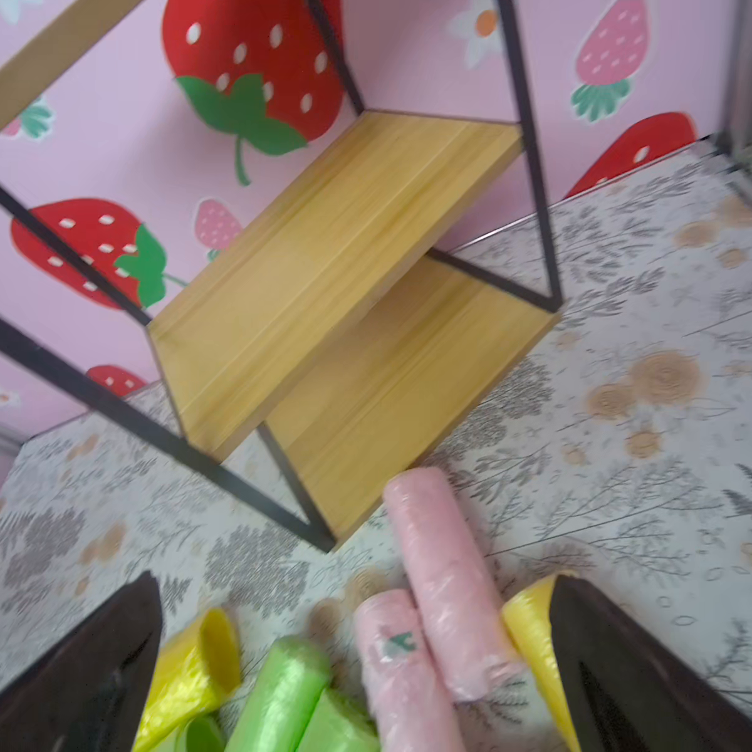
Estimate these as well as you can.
For the green roll at pixel [294, 675] to get to the pink roll at pixel [453, 586], it must be dragged across the image to the right.
With respect to the yellow roll at pixel [198, 667], the pink roll at pixel [453, 586] is positioned to the right in the frame.
